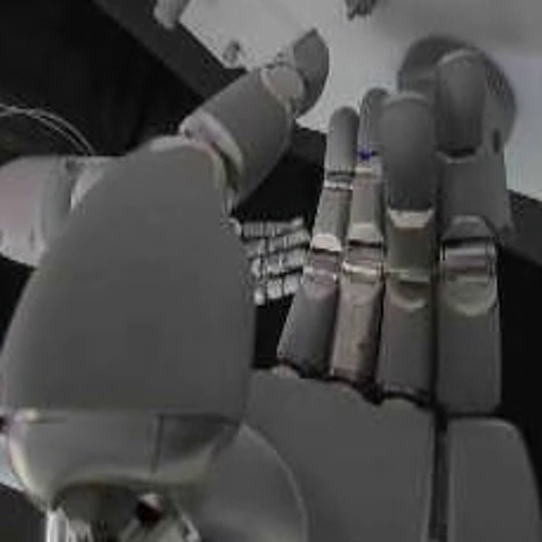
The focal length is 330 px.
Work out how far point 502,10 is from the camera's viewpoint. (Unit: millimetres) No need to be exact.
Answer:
About 78 mm.
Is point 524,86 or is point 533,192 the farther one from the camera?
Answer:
Point 533,192.
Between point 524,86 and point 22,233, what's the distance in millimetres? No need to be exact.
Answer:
About 468 mm.
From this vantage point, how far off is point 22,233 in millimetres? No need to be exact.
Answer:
About 321 mm.
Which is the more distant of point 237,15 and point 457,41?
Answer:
Point 237,15.
